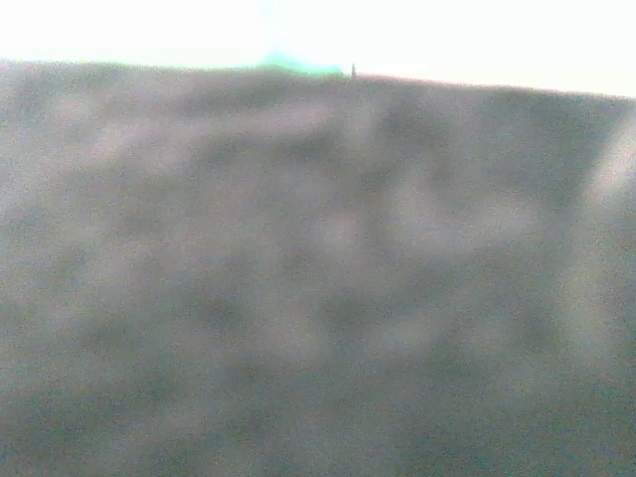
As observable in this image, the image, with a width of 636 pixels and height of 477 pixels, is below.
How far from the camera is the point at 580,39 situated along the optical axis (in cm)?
38.8

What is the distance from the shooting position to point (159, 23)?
520 millimetres
